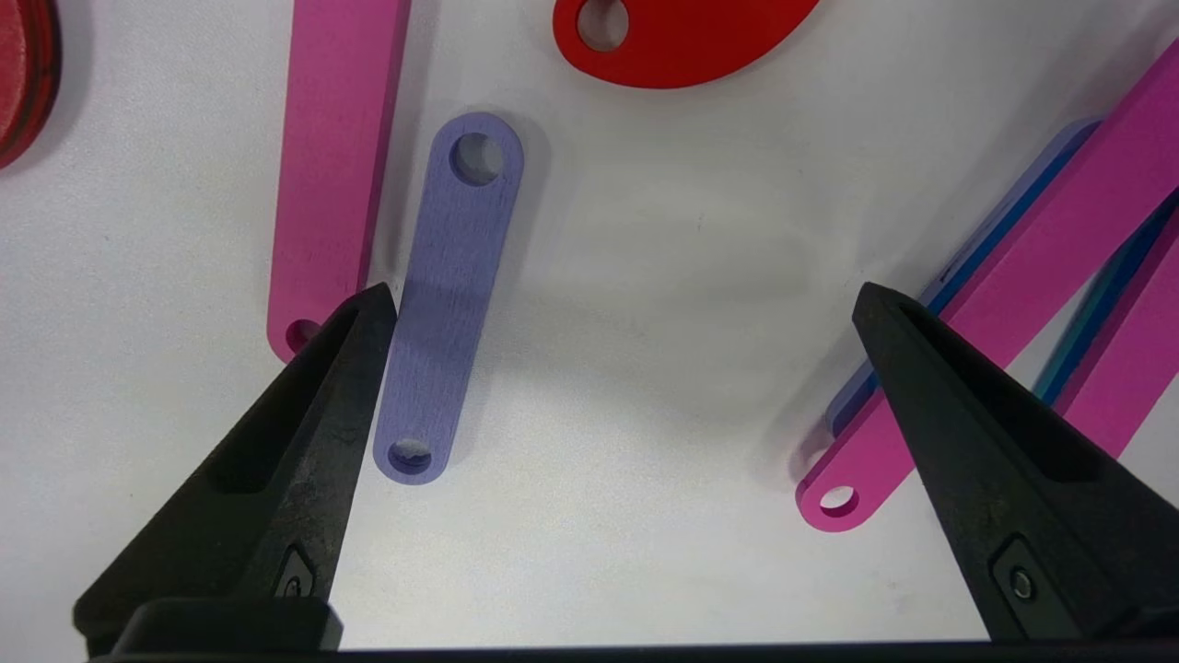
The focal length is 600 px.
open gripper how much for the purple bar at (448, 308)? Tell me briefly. Edge to edge, the purple bar at (448, 308) spans 1.8 centimeters.
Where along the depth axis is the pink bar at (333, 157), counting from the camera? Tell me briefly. From the lens, the pink bar at (333, 157) is about 11.3 centimeters away.
